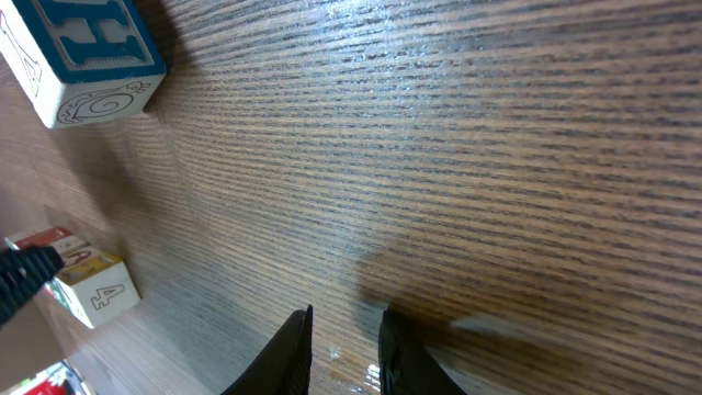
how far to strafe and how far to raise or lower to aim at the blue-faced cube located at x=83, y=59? left by 71 mm, then up by 65 mm
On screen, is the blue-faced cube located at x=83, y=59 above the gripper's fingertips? yes
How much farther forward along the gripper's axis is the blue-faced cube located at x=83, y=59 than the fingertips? roughly 29 mm
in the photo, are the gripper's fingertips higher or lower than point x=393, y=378 higher
